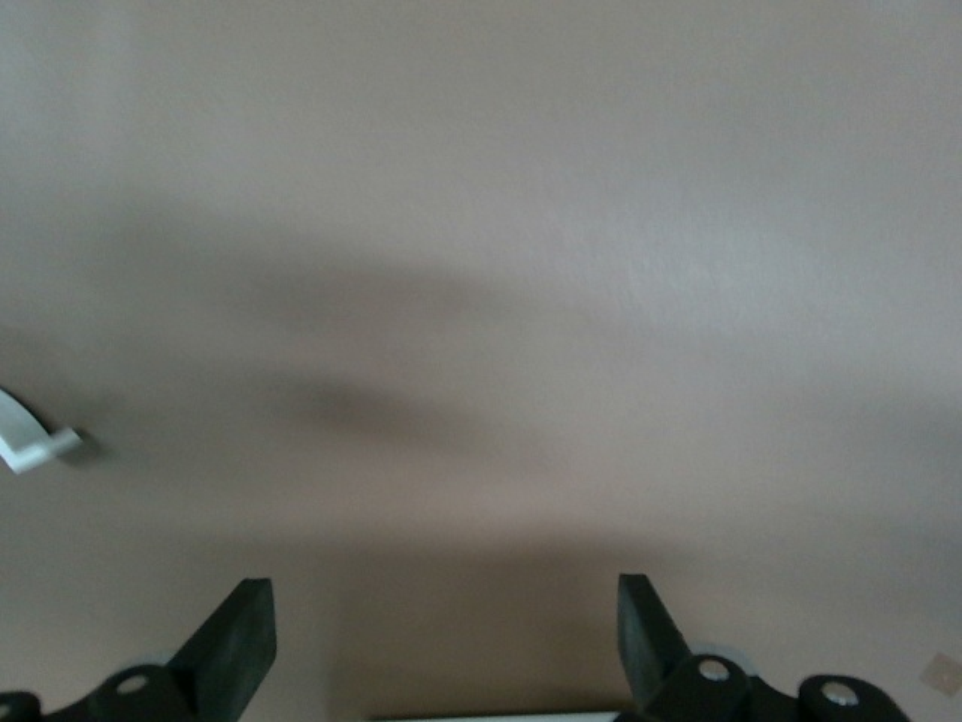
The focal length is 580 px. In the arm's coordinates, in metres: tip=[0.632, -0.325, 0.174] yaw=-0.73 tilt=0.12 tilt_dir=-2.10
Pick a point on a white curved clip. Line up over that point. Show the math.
White curved clip: pixel (27, 444)
Where the gripper would land: (460, 410)
Offset right in the picture ≈ -0.242 m
Offset up in the picture ≈ -0.010 m
Picture right, in the arm's axes = (cos(yaw), sin(yaw)) = (cos(-0.73), sin(-0.73)) = (0.745, -0.667)
Picture up, in the arm's axes = (-sin(yaw), cos(yaw)) = (0.667, 0.745)
Move = offset right × picture right + offset up × picture up = -0.242 × (0.745, -0.667) + (-0.010) × (0.667, 0.745) = (-0.187, 0.154) m
Target = tip + move = (0.632, -0.325) + (-0.187, 0.154) = (0.445, -0.171) m
Distance to move = √((-0.187)² + 0.154²) = 0.242 m
Lined up already (within 0.02 m)? 0.242 ≥ 0.02, so no
